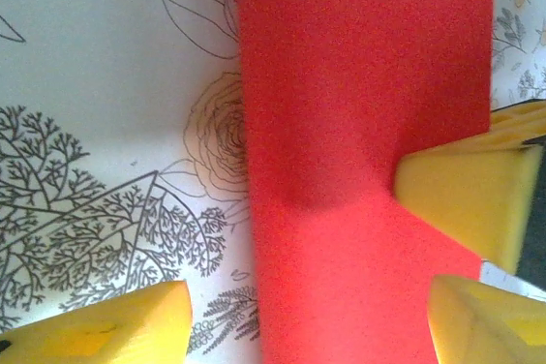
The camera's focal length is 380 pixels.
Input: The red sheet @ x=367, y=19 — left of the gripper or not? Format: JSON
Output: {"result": false}
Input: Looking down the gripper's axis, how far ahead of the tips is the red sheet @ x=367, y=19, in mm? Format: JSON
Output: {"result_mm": 35}
